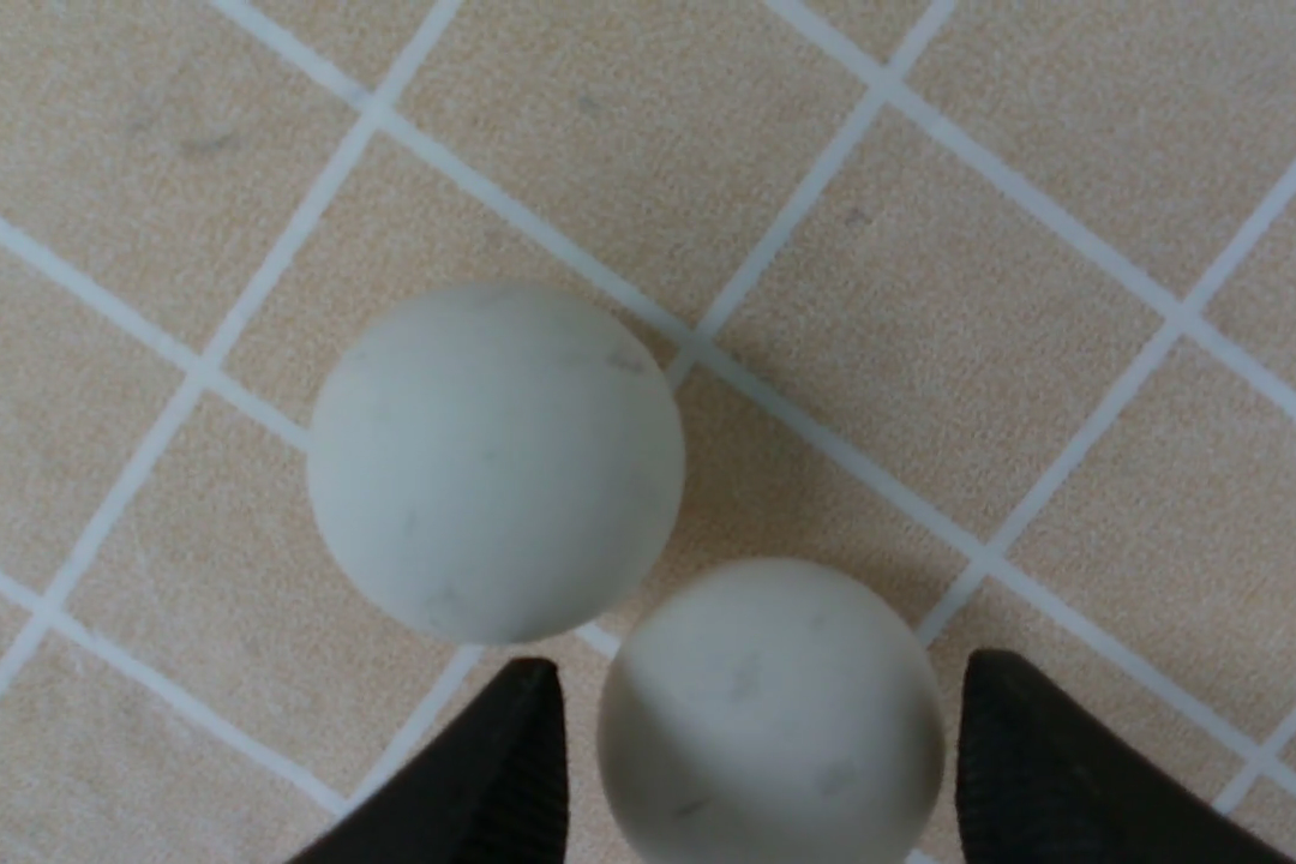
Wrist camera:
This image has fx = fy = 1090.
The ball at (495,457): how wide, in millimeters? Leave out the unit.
38
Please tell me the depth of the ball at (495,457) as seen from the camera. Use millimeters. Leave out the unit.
103
